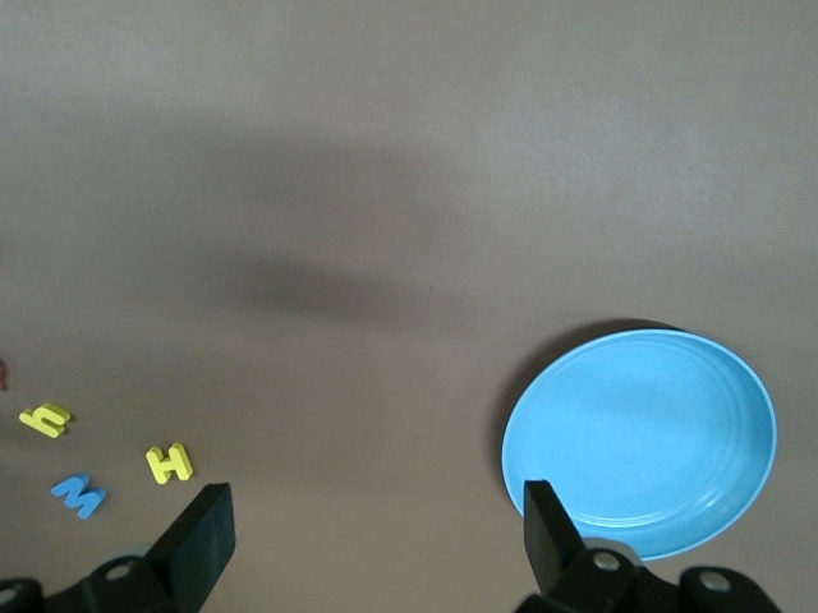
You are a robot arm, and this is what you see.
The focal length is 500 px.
Which edge of the photo, left or right, is the yellow letter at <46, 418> nearer to?

left

If you cut the photo in half but wanted to keep the yellow letter, which half would you throw away, right or left?

right

If the camera had to face the blue plate at <646, 427> squarely, which way would it rotate, right or left?

right

